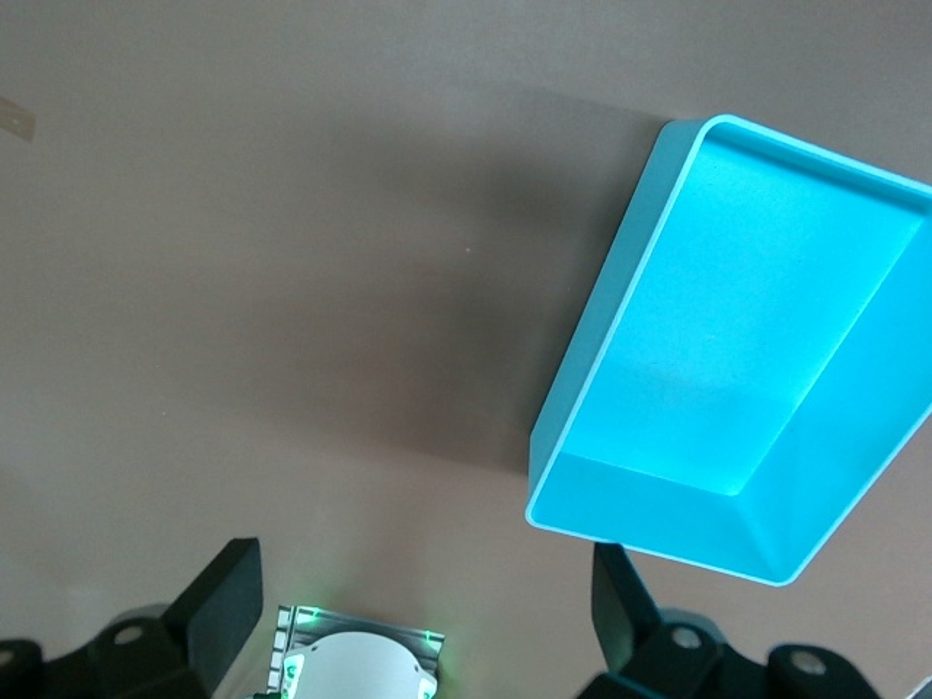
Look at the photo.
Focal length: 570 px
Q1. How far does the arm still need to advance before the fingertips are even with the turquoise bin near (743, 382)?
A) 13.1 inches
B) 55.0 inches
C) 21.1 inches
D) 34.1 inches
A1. A) 13.1 inches

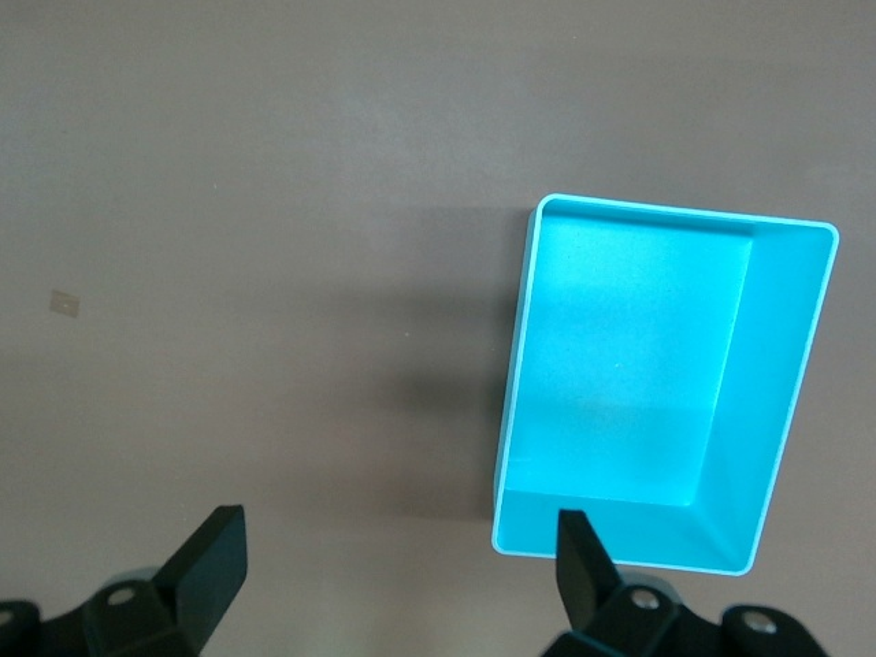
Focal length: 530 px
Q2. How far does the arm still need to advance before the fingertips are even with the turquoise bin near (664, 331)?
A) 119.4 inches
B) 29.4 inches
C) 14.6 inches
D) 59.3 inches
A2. C) 14.6 inches

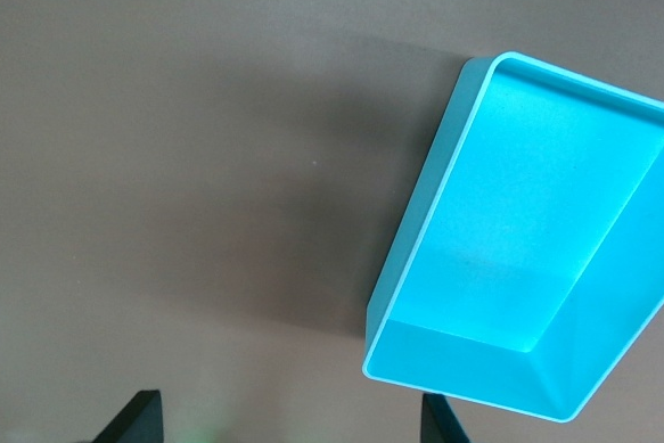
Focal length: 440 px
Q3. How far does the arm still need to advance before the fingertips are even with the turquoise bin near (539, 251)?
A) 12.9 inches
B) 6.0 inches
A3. A) 12.9 inches

